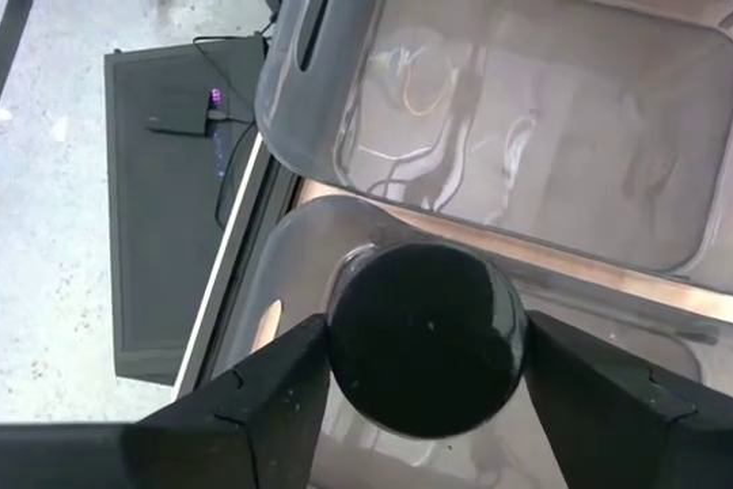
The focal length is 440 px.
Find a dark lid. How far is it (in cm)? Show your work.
Location: (426, 338)
Edges: (327, 328), (523, 351)
Apparent size = √((523 − 327)² + (351 − 328)²) = 197 px
Actual size ≈ 4.1 cm
Distance from the camera = focal length × actual size ÷ apparent size = 440 × 4.1 ÷ 197 = 9.2 cm
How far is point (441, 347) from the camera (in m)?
0.092
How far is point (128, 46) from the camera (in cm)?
114.6
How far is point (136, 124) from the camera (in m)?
0.605
